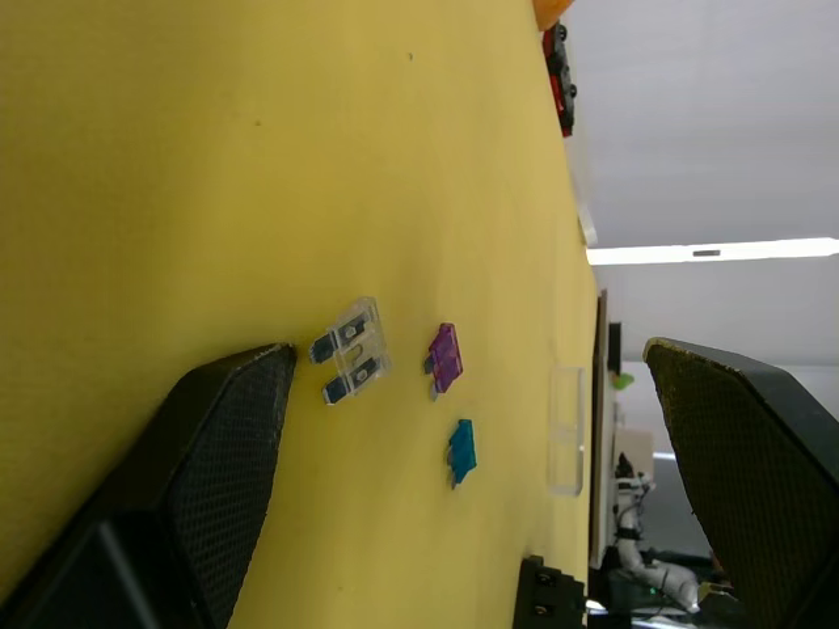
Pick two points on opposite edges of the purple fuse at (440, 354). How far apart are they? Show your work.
Actual size ~ 1.9 cm
Opposite edges: (436, 334), (447, 389)
Size in the image = sqrt((447 - 436)**2 + (389 - 334)**2) = 56 px
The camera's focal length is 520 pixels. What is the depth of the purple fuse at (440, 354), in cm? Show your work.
Depth = focal length * actual size / size in the image = 520 * 1.9 / 56 = 17.6 cm
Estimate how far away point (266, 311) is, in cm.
9.0
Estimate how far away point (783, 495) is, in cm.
6.1
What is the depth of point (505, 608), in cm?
24.3
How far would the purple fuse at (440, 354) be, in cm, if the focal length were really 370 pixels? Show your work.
Depth = focal length * actual size / size in the image = 370 * 1.9 / 56 = 12.6 cm
